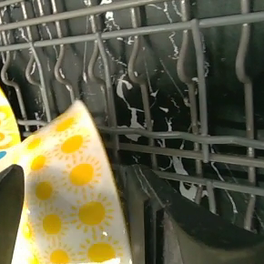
Which object has the greater depth, the spot at pixel (178, 94) or the spot at pixel (26, 199)? The spot at pixel (178, 94).
Which object has the greater depth, the sunflower bowl at (75, 209) or the spot at pixel (187, 27)? The spot at pixel (187, 27).
Which object has the greater depth, the spot at pixel (147, 153) or the spot at pixel (43, 242)? The spot at pixel (147, 153).
Which object has the greater depth, the spot at pixel (182, 182) or the spot at pixel (233, 67)? The spot at pixel (182, 182).
So how far is the sunflower bowl at (75, 209) from the spot at pixel (233, 67)? 0.101 metres.
Measure the spot at pixel (178, 94) to the spot at pixel (43, 242), straight line. 0.106 metres.
